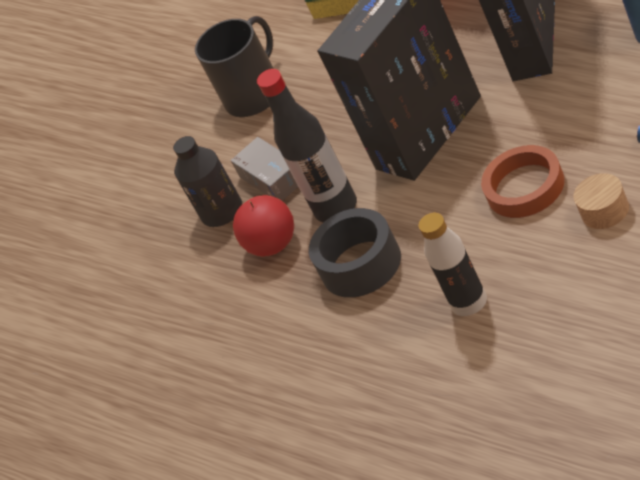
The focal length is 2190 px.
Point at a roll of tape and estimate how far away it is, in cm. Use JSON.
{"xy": [362, 268], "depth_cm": 264.3}
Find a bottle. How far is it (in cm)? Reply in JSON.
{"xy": [205, 183], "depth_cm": 280.1}
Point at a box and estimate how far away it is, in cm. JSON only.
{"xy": [265, 169], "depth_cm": 284.4}
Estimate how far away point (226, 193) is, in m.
2.83
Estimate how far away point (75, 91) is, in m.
3.16
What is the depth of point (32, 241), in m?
2.97
